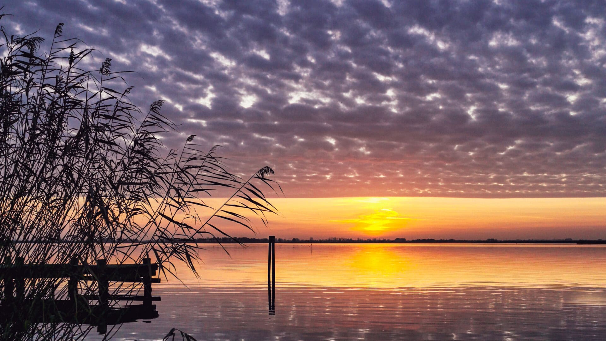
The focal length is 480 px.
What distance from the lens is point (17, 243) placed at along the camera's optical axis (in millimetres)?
6480

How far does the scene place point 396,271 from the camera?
51.7m

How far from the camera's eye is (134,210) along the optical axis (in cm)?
798

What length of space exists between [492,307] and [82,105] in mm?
23237

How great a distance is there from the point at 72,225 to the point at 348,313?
57.1 feet

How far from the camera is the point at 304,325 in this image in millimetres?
20031

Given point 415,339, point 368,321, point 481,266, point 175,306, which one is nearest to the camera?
point 415,339

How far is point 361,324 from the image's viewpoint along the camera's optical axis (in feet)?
64.7

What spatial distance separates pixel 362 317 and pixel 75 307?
57.2ft

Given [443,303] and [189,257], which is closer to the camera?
[189,257]

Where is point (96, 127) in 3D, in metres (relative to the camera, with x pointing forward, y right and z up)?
(7.46, -3.23, 0.68)

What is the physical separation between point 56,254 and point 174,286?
29395mm

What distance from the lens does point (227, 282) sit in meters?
38.1

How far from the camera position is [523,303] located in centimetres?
2602

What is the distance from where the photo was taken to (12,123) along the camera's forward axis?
271 inches

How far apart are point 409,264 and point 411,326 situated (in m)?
48.6

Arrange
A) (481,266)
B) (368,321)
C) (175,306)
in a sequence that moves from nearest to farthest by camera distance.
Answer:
(368,321), (175,306), (481,266)

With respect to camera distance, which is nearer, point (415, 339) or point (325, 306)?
point (415, 339)

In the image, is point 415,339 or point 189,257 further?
point 415,339

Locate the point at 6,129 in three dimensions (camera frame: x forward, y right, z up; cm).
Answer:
(684, -425, 59)

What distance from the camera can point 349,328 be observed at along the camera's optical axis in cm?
1886

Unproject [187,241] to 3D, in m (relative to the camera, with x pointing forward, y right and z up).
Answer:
(7.77, -1.88, -1.15)

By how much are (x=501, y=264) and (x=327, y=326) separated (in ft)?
176
